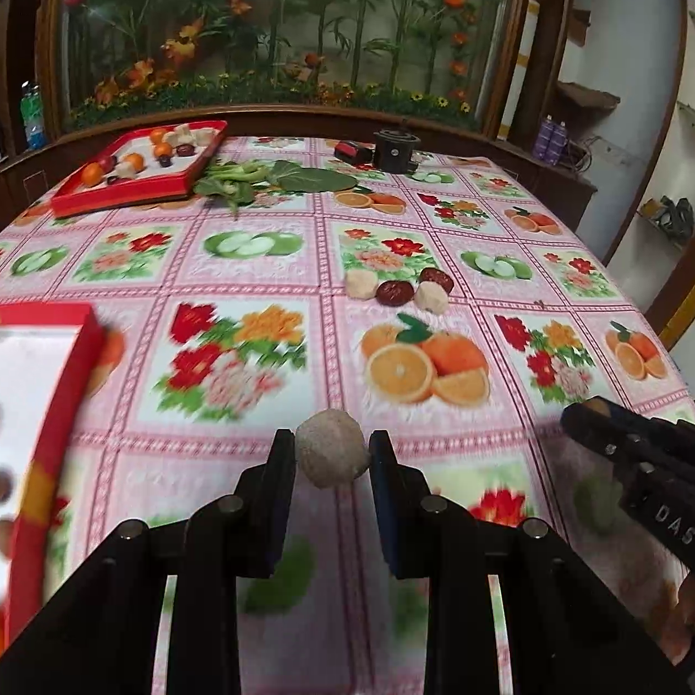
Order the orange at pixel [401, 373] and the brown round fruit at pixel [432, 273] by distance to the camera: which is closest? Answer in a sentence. That would be the orange.
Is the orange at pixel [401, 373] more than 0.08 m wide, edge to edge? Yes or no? no
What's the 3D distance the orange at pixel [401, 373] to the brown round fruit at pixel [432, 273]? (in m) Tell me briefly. Around 0.083 m, point to point.
